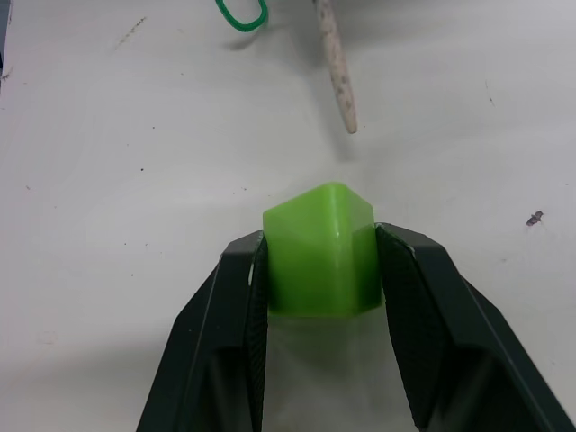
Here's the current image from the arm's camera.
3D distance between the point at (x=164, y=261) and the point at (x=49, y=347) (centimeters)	3.6
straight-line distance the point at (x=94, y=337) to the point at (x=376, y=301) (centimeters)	7.4
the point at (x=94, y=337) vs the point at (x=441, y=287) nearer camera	point at (x=441, y=287)
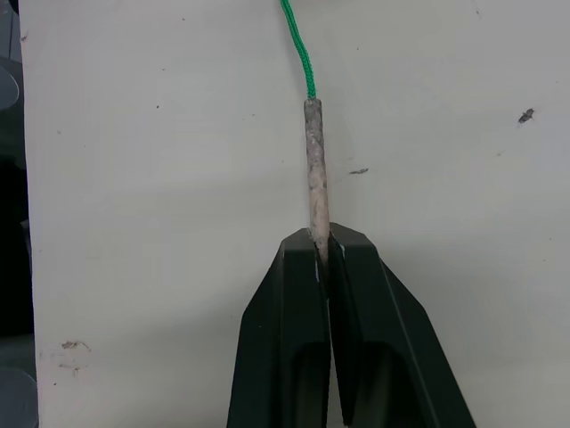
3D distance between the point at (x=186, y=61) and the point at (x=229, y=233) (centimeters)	6.4
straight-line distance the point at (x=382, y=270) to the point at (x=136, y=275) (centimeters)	7.0
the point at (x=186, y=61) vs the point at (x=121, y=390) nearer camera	point at (x=121, y=390)
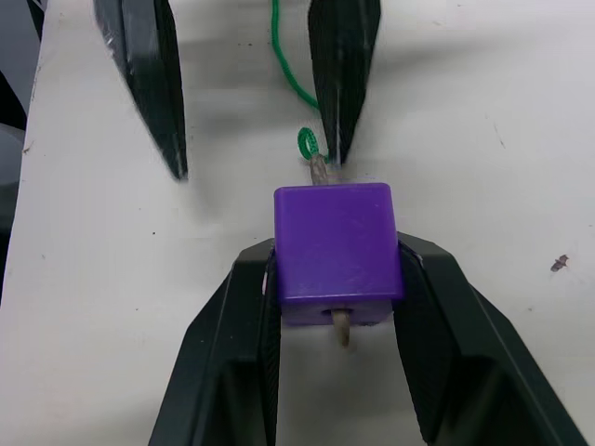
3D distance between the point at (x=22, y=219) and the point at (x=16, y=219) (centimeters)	0.2
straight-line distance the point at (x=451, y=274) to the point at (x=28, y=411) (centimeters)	10.6
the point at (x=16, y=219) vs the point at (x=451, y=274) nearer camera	point at (x=451, y=274)
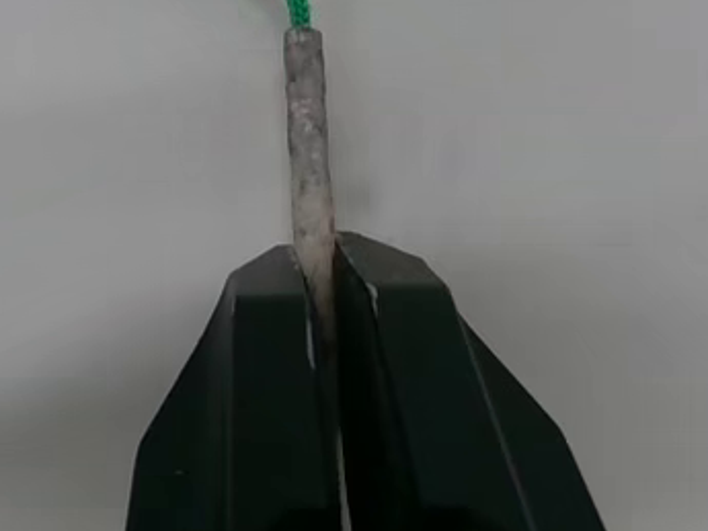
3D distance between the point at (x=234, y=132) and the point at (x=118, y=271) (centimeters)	2.4
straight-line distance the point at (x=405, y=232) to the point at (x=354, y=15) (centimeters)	3.0
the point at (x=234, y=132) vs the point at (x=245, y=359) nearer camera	point at (x=245, y=359)
